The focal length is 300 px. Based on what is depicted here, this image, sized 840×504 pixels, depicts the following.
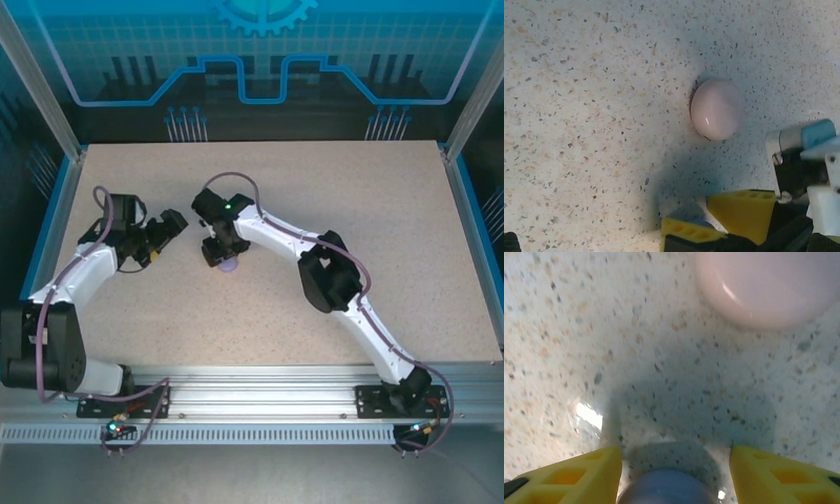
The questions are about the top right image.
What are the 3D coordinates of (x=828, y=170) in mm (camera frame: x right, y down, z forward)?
(78, 22, 151)

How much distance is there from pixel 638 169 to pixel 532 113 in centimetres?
8.1

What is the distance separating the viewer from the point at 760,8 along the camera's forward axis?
285mm

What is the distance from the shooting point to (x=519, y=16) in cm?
15.7

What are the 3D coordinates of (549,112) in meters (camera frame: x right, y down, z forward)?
(-0.070, -0.008, 0.170)

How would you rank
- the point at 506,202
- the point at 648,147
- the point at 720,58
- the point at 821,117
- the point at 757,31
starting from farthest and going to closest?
the point at 821,117 → the point at 757,31 → the point at 720,58 → the point at 648,147 → the point at 506,202

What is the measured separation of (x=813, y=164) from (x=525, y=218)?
0.157m

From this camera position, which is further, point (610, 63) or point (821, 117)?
point (821, 117)

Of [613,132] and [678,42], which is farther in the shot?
[678,42]

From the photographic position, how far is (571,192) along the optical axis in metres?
0.181

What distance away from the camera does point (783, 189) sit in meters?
0.162

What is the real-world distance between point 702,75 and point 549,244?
165mm

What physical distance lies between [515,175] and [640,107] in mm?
90

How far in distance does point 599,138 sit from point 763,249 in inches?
4.56

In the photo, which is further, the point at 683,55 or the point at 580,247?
the point at 683,55

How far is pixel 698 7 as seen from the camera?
0.775ft

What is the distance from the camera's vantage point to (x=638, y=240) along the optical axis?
21.6 cm

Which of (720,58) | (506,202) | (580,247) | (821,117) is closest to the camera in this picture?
(506,202)

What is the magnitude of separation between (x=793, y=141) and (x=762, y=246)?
0.059m

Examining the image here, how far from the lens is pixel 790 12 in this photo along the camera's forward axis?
0.318m

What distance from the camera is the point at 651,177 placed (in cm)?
21.9

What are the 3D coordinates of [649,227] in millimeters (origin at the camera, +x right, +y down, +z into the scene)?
(-17, 76, 221)

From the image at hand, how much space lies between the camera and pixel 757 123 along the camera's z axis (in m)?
0.295
